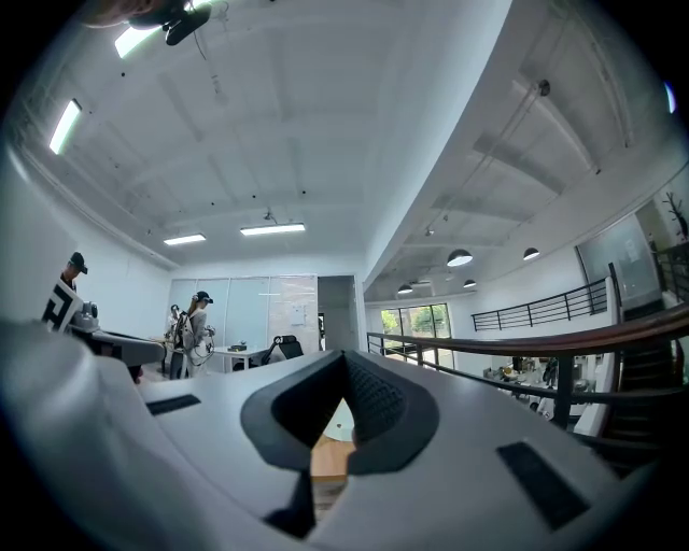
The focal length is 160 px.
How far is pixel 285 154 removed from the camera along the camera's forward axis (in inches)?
85.15

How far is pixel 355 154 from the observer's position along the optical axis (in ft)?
7.449

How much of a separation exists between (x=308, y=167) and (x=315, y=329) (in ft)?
10.223

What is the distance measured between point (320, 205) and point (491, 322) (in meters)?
7.938

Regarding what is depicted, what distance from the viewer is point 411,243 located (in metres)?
4.638

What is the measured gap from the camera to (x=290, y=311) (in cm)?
333.2

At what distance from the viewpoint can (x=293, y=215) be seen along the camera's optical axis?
11.429 feet

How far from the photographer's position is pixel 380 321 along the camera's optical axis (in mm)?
6295

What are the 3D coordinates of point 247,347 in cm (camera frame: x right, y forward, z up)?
(-184.7, 260.7, -144.2)

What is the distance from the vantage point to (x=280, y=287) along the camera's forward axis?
347.6 cm

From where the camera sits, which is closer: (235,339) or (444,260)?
(235,339)

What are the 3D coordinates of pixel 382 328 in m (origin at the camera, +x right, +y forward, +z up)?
(1.523, 6.251, -2.362)

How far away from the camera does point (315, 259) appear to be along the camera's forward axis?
3777mm

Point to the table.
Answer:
(329, 457)

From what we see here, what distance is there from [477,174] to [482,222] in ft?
6.129

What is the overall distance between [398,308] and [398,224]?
5622 mm

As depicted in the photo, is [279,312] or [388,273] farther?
[388,273]

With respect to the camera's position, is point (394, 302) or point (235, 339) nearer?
point (235, 339)
